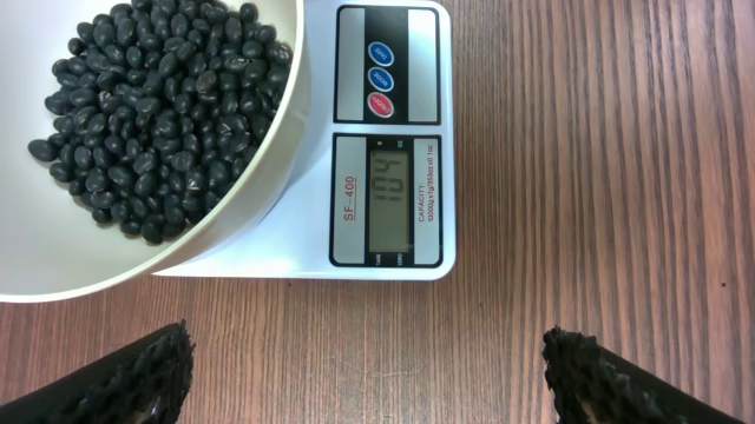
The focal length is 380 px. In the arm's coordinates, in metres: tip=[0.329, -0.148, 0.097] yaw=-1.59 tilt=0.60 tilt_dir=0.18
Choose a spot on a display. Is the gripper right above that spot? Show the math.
Display: pixel (389, 160)
Spot straight below the gripper: (404, 304)
Offset right in the picture ≈ -0.006 m
Offset up in the picture ≈ 0.074 m
Picture right, in the arm's axes = (cos(yaw), sin(yaw)) = (cos(-1.59), sin(-1.59)) = (-0.019, -1.000)
Picture up, in the arm's axes = (-sin(yaw), cos(yaw)) = (1.000, -0.019)
Move = offset right × picture right + offset up × picture up = -0.006 × (-0.019, -1.000) + 0.074 × (1.000, -0.019) = (0.074, 0.005) m
New position = tip + move = (0.329, -0.148) + (0.074, 0.005) = (0.403, -0.143) m
Length of the move = √(0.074² + 0.005²) = 0.074 m
Lined up (within 0.02 m)? 0.074 ≥ 0.02, so no
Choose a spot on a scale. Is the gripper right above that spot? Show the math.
Scale: pixel (358, 224)
Spot straight below the gripper: (404, 304)
Offset right in the picture ≈ -0.022 m
Offset up in the picture ≈ 0.041 m
Picture right, in the arm's axes = (cos(yaw), sin(yaw)) = (cos(-1.59), sin(-1.59)) = (-0.019, -1.000)
Picture up, in the arm's axes = (-sin(yaw), cos(yaw)) = (1.000, -0.019)
Move = offset right × picture right + offset up × picture up = -0.022 × (-0.019, -1.000) + 0.041 × (1.000, -0.019) = (0.041, 0.021) m
New position = tip + move = (0.329, -0.148) + (0.041, 0.021) = (0.370, -0.127) m
Length of the move = √(0.041² + 0.021²) = 0.046 m
Lined up (within 0.02 m)? 0.046 ≥ 0.02, so no
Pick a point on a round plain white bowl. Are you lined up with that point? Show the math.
Round plain white bowl: pixel (66, 258)
Spot straight below the gripper: (404, 304)
Offset right in the picture ≈ -0.134 m
Offset up in the picture ≈ 0.021 m
Picture right, in the arm's axes = (cos(yaw), sin(yaw)) = (cos(-1.59), sin(-1.59)) = (-0.019, -1.000)
Picture up, in the arm's axes = (-sin(yaw), cos(yaw)) = (1.000, -0.019)
Move = offset right × picture right + offset up × picture up = -0.134 × (-0.019, -1.000) + 0.021 × (1.000, -0.019) = (0.024, 0.134) m
New position = tip + move = (0.329, -0.148) + (0.024, 0.134) = (0.353, -0.014) m
Length of the move = √(0.024² + 0.134²) = 0.136 m
Lined up (within 0.02 m)? 0.136 ≥ 0.02, so no
